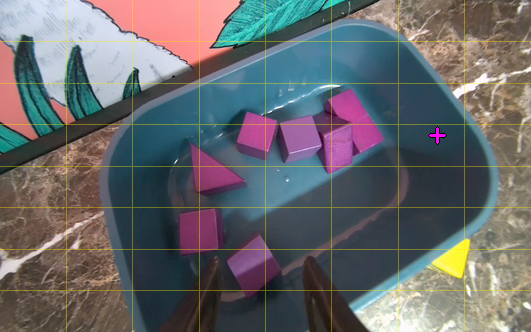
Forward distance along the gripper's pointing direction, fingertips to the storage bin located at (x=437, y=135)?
7.6 cm.
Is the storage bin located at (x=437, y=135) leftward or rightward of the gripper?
Right.
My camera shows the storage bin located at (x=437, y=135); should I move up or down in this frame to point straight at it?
Up.
